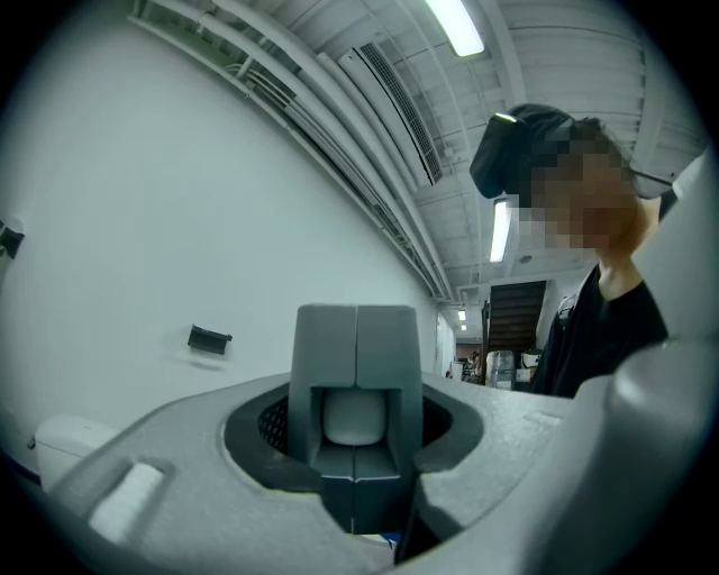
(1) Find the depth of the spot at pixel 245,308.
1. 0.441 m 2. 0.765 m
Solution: 2
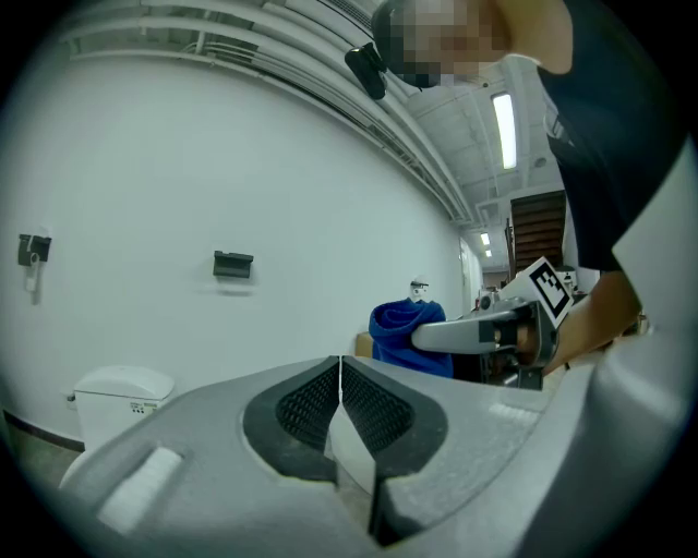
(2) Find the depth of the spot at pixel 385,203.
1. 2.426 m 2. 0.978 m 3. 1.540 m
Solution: 3
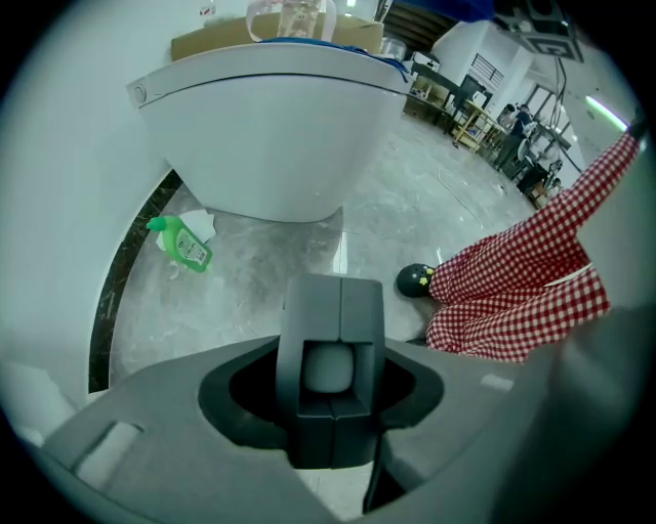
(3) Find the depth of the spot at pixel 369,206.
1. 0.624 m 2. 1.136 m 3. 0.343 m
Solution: 1
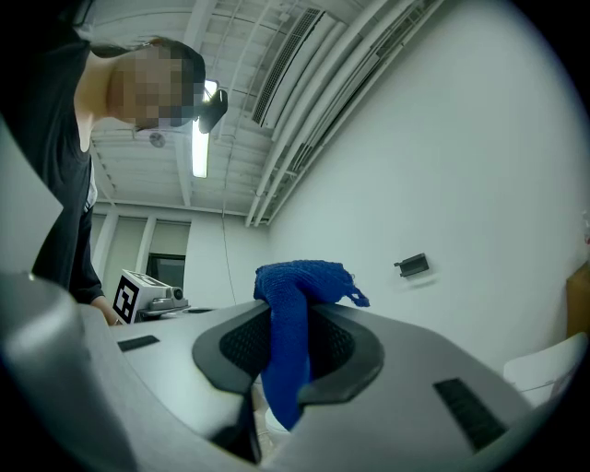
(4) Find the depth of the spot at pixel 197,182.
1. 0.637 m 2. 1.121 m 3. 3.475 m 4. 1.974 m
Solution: 4
